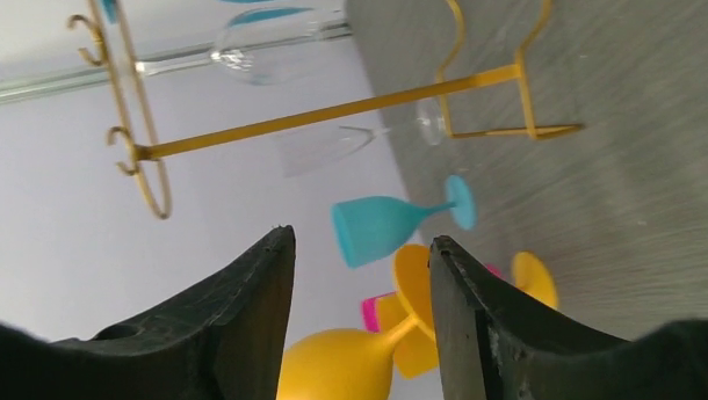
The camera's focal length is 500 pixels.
Measured from the camera, the surface at column 438, row 228 sits behind the surface at column 512, row 27 by 12.7 inches.
Measured from the camera, the surface at column 371, row 28 sits behind the surface at column 526, row 183 by 12.5 inches.
Measured from the camera, the surface at column 358, row 51 sits behind the surface at column 418, row 27 by 11.4 inches.
Relative to the camera, the surface at column 244, row 103 sits at a depth of 37.6 inches.
The segment joining the surface at column 358, row 51 and the surface at column 244, row 103 has a length of 9.3 inches.
